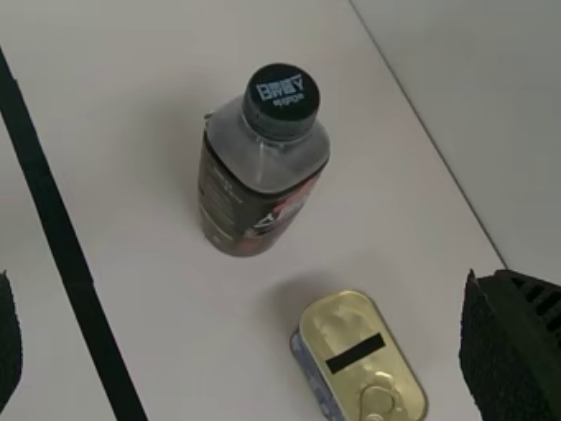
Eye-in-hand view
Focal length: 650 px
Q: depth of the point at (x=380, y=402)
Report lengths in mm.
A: The camera is 406 millimetres from the point at (x=380, y=402).
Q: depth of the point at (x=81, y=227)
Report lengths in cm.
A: Depth: 46.4 centimetres.
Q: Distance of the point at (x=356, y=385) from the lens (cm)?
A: The depth is 40.9 centimetres.
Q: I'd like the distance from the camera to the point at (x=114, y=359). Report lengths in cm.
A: I'd estimate 43.0 centimetres.
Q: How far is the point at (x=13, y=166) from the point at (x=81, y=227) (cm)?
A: Close to 6.9 centimetres.
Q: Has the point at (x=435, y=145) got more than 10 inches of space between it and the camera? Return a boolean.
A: true
